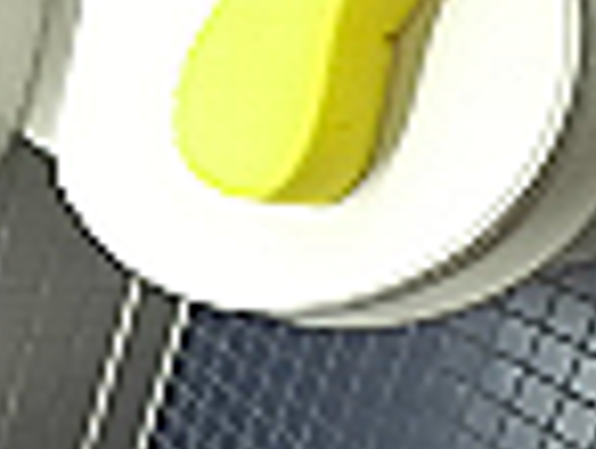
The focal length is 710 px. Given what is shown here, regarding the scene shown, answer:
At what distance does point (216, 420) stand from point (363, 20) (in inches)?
36.11

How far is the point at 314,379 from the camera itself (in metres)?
1.03

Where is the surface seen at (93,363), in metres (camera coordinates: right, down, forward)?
(-0.326, 0.223, 1.170)

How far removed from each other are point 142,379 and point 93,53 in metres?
0.75

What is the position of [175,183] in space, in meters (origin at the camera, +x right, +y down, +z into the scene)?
(-0.091, -0.031, 0.542)

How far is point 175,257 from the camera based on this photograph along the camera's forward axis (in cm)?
53.4

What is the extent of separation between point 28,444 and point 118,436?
0.527 feet

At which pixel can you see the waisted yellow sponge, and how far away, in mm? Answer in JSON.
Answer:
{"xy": [322, 12], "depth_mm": 377}

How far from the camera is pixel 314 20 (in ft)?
1.25

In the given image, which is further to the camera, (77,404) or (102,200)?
(77,404)

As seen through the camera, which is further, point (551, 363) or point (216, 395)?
point (216, 395)

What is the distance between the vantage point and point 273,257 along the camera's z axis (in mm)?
466

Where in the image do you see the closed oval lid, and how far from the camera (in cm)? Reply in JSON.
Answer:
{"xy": [355, 232], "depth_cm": 42.3}

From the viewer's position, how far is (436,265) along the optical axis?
38.9cm

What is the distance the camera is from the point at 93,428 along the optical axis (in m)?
1.21

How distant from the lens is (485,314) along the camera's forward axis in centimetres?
85.1

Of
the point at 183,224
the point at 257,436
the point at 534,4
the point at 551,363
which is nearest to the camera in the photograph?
the point at 534,4

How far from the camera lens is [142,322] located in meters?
1.21

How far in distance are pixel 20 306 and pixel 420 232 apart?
80.8cm
